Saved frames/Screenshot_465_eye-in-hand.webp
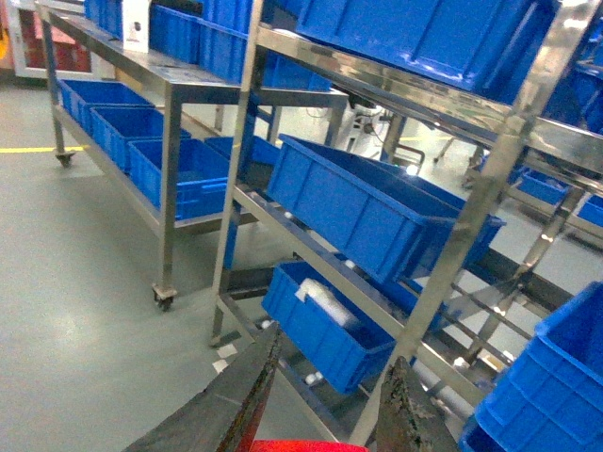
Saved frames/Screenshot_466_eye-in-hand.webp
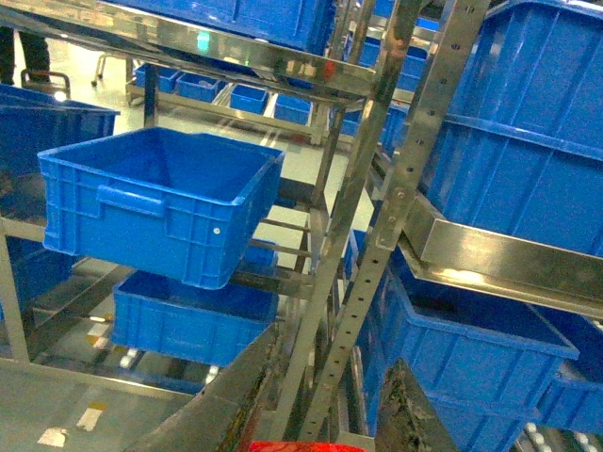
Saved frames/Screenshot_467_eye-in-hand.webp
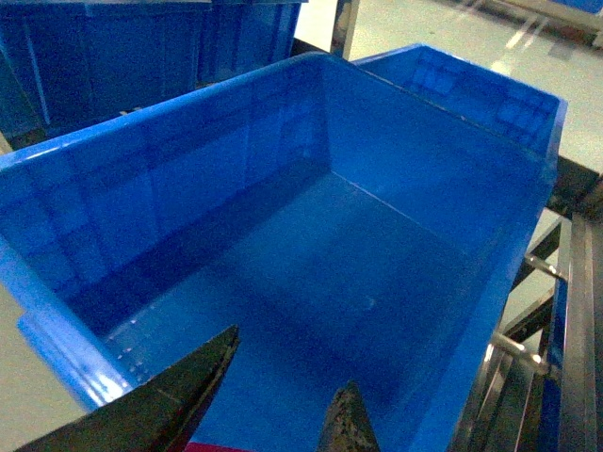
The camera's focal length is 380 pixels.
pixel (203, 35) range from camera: 65 centimetres
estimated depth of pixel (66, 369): 17 centimetres
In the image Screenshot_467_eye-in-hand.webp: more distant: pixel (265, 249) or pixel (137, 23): pixel (137, 23)
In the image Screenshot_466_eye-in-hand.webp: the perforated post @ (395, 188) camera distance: 68 centimetres
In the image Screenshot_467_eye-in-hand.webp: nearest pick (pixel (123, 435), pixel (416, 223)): pixel (123, 435)
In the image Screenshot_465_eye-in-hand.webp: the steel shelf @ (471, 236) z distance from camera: 60 centimetres
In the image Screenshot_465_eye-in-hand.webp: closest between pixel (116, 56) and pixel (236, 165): pixel (236, 165)
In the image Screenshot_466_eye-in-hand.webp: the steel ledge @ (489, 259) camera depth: 59 centimetres
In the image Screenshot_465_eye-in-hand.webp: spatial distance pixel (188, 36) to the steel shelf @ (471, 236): 136 centimetres
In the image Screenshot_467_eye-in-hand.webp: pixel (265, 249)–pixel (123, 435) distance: 40 centimetres
